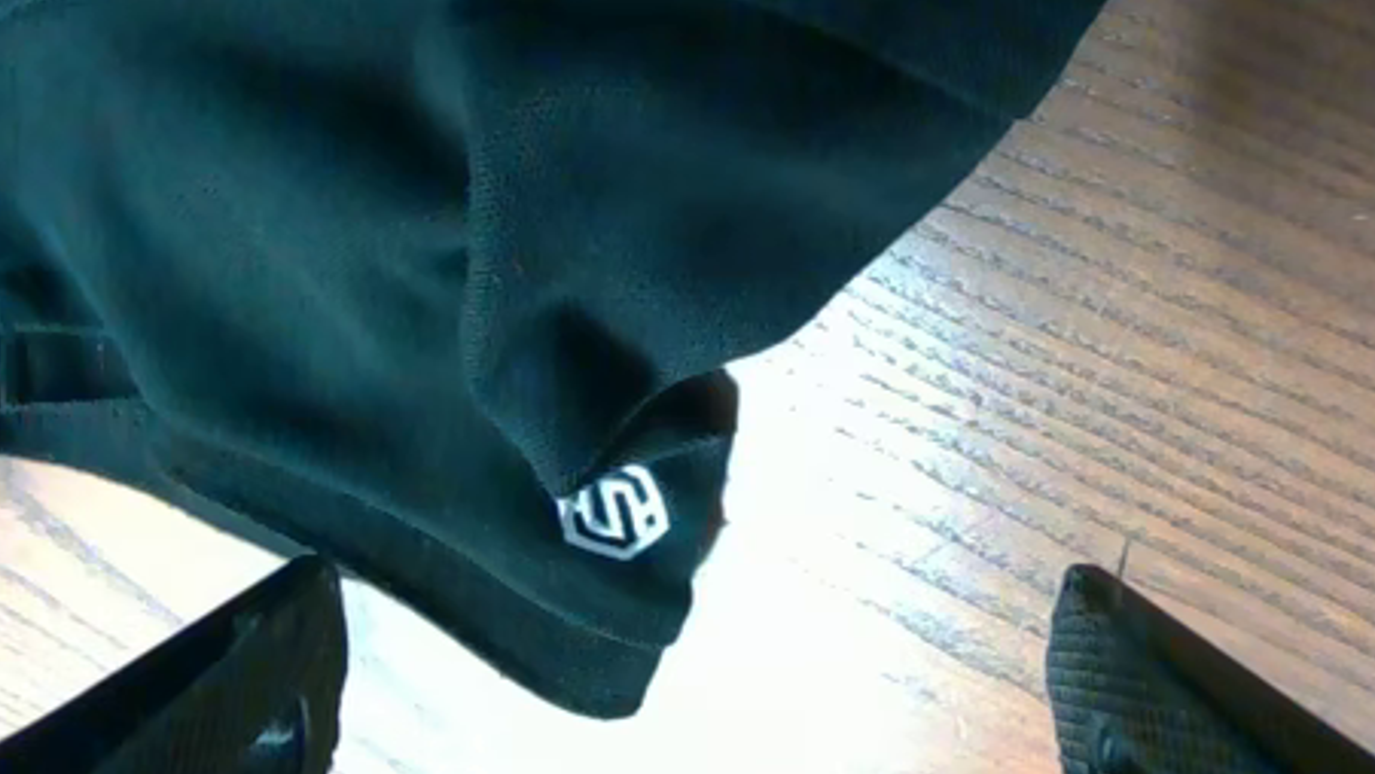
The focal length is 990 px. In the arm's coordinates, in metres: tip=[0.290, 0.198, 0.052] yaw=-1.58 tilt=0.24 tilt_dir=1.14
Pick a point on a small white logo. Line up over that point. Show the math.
Small white logo: pixel (614, 519)
Going straight down, the gripper lands at: (789, 368)
Offset right in the image ≈ -0.026 m
Offset up in the image ≈ -0.025 m
Image right, in the arm's axes = (cos(yaw), sin(yaw)) = (cos(-1.58), sin(-1.58)) = (-0.009, -1.000)
Image up, in the arm's axes = (-sin(yaw), cos(yaw)) = (1.000, -0.009)
Move = offset right × image right + offset up × image up = -0.026 × (-0.009, -1.000) + (-0.025) × (1.000, -0.009) = (-0.025, 0.026) m
Target = tip + move = (0.290, 0.198) + (-0.025, 0.026) = (0.265, 0.224) m
Distance to move = √((-0.025)² + 0.026²) = 0.036 m
Already lined up (within 0.02 m)? 0.036 ≥ 0.02, so no
